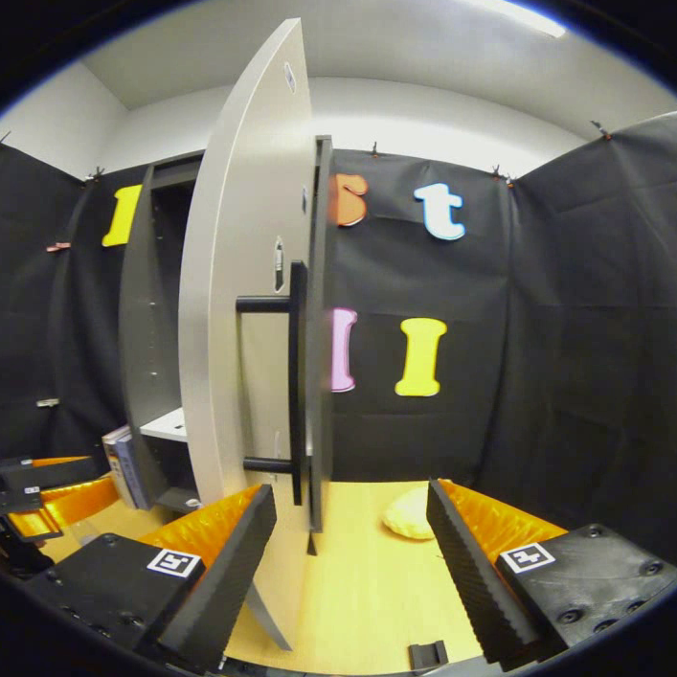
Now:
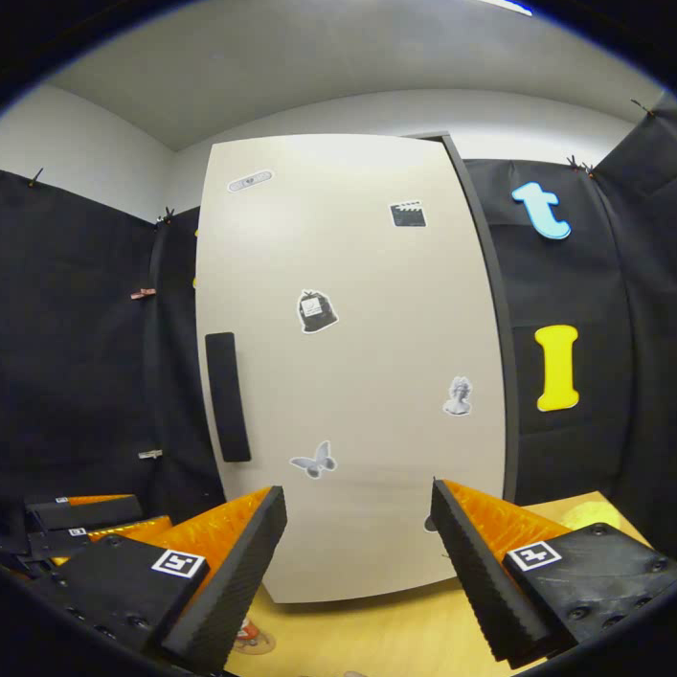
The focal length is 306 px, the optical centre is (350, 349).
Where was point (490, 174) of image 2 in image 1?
[401, 171]
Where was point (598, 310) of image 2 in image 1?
[474, 311]
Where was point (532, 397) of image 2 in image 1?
[390, 381]
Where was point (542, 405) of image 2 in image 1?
[399, 389]
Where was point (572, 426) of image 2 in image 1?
[426, 414]
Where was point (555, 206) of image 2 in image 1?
[457, 209]
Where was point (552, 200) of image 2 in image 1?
[455, 203]
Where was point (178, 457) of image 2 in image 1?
[72, 407]
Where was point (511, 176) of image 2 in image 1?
[423, 175]
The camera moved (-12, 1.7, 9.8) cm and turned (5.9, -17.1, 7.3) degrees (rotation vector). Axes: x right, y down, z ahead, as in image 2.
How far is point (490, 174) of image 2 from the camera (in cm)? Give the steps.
In image 1: (401, 171)
Lens distortion: too large to triangulate
Estimated depth: about 86.5 cm
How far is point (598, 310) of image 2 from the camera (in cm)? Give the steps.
In image 1: (474, 311)
Lens distortion: too large to triangulate
Estimated depth: about 76.7 cm
